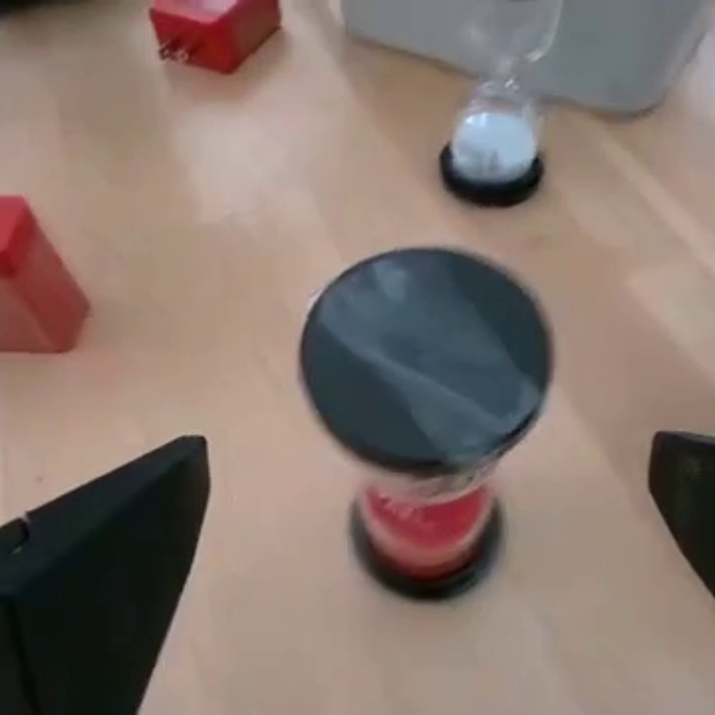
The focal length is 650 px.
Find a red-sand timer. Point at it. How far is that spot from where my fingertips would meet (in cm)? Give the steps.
Where the fingertips would meet: pixel (439, 466), depth ~ 10.9 cm
Red-sand timer: pixel (426, 340), depth ~ 11.7 cm
Ahead = object depth - fingertip depth = 11.7 - 10.9 = 0.8 cm
Right of the fingertips ~ -0.2 cm
Down from the fingertips ~ -2.1 cm
Total distance = sqrt(ahead**2 + right**2 + down**2) = sqrt(0.8**2 + (-0.2)**2 + (-2.1)**2) = 2.3 cm
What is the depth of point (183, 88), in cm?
33.8
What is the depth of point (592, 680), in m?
0.18
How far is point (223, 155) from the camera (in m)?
0.31
